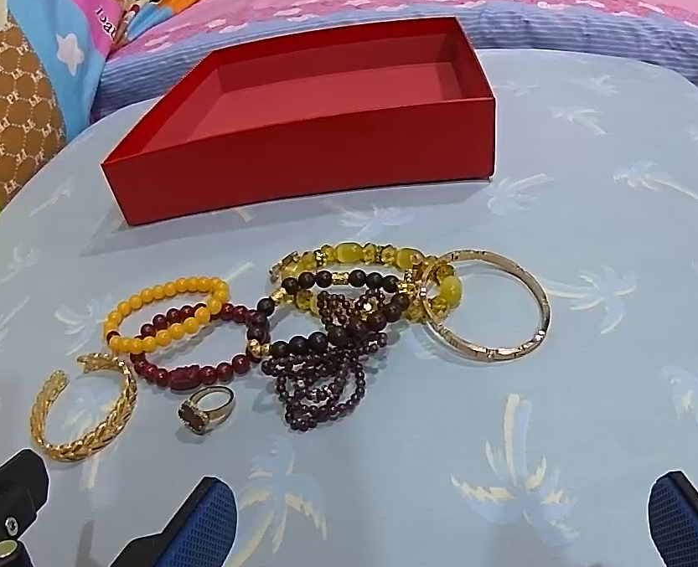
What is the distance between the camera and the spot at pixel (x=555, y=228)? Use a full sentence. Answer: The z-distance from the camera to the spot at pixel (x=555, y=228) is 25.4 centimeters.
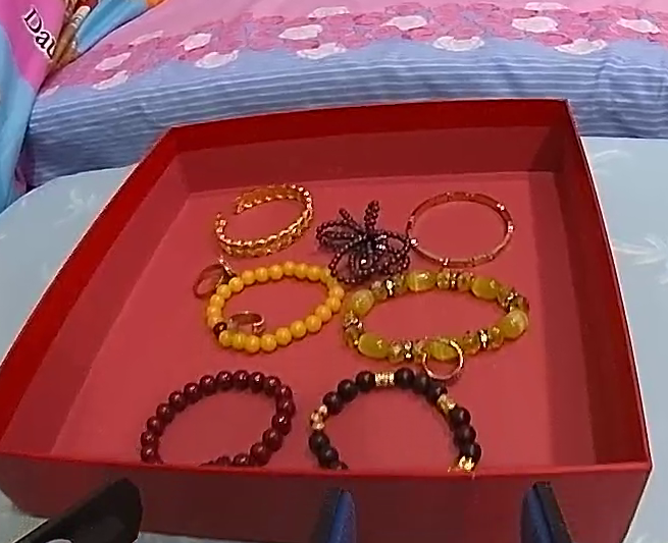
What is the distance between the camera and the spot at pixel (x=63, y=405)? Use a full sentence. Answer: The z-distance from the camera to the spot at pixel (x=63, y=405) is 27.3 centimeters.
